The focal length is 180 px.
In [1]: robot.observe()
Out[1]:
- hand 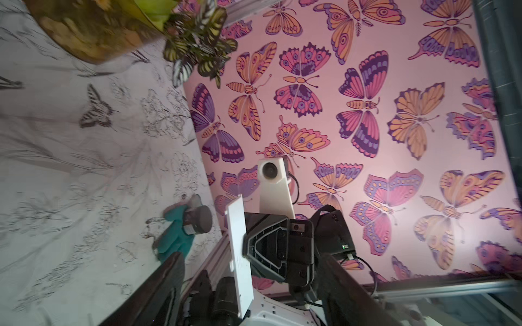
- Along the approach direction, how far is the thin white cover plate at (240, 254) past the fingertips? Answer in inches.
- The thin white cover plate at (240, 254) is 1.9 in ahead.
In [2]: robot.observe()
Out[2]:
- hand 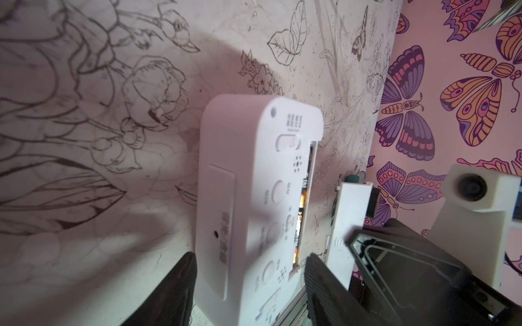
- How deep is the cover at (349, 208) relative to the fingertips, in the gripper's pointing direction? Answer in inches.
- 2.1 in or so.
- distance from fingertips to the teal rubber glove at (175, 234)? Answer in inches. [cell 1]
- Distance is 15.8 in.
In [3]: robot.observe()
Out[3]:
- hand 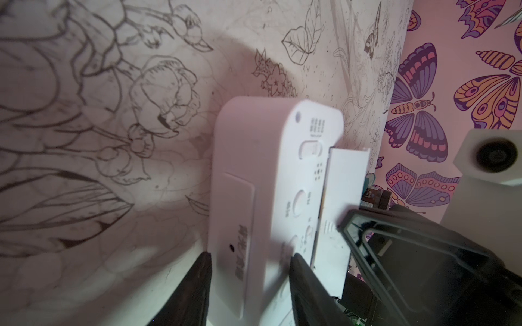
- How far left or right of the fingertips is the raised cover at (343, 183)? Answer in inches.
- From here, 2.3 in to the right.
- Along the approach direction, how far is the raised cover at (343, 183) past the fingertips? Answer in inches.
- The raised cover at (343, 183): 1.4 in.
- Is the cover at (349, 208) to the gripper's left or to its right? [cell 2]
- Right, as far as I can tell.
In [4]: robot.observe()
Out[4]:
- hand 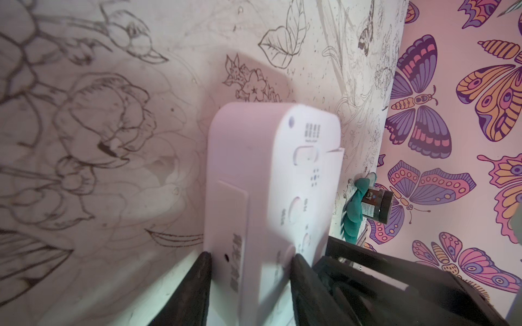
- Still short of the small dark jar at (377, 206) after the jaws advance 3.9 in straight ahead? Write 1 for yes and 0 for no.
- 1
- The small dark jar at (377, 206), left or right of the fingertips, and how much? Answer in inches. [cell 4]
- Something like 10.6 in to the right.
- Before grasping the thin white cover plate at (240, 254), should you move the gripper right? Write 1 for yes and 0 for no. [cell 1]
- 0
